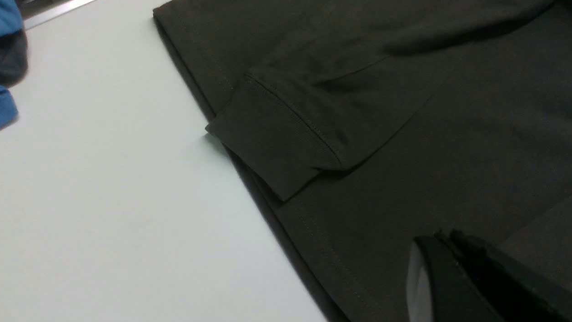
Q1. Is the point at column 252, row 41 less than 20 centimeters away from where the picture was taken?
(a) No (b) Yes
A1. a

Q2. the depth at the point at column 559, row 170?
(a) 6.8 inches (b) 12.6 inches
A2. b

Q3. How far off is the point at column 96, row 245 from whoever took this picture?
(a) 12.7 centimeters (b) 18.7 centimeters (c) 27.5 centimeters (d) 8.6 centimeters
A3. c

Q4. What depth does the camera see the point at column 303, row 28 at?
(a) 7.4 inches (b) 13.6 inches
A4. b

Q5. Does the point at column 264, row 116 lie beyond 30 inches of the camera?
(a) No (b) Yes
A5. a

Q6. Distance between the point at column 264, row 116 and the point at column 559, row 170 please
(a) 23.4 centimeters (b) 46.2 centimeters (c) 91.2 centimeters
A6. a

